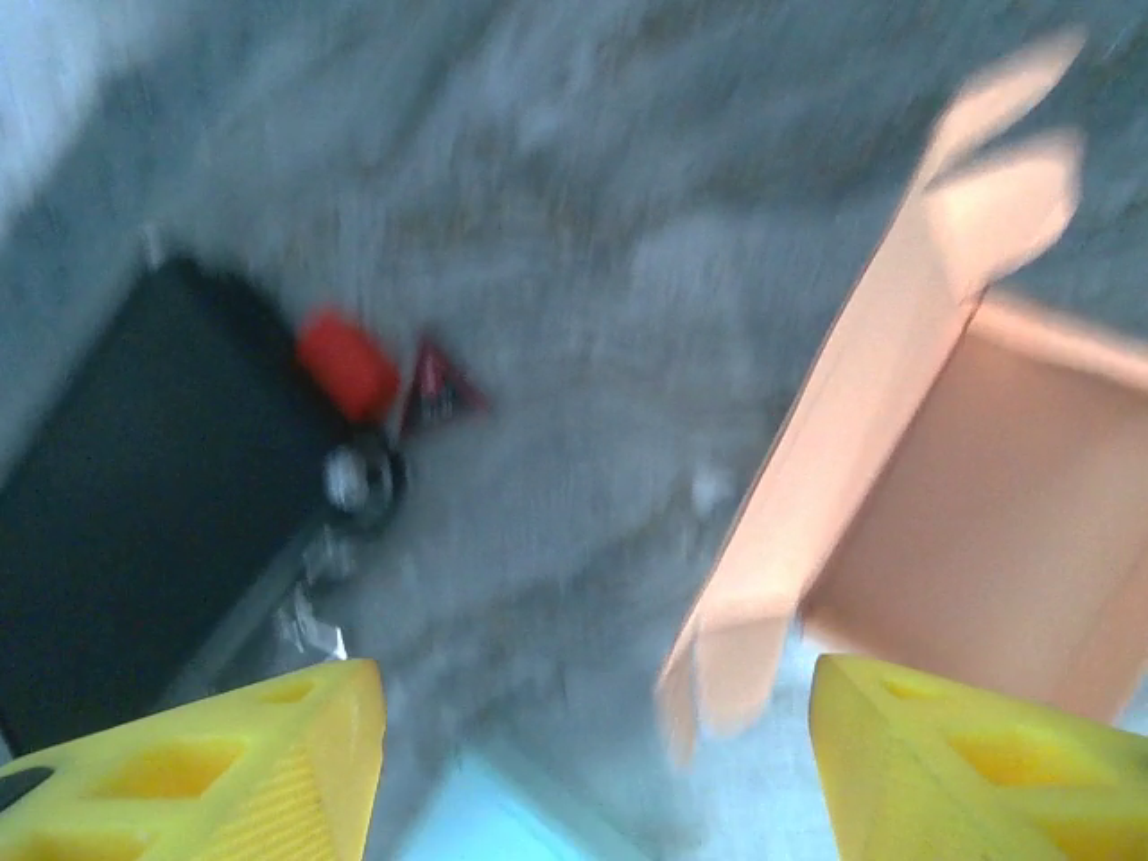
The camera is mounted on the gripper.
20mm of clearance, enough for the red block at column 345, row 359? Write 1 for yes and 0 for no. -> 0
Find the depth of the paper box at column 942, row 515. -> Approx. 305mm
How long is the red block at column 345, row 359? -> Approx. 70mm
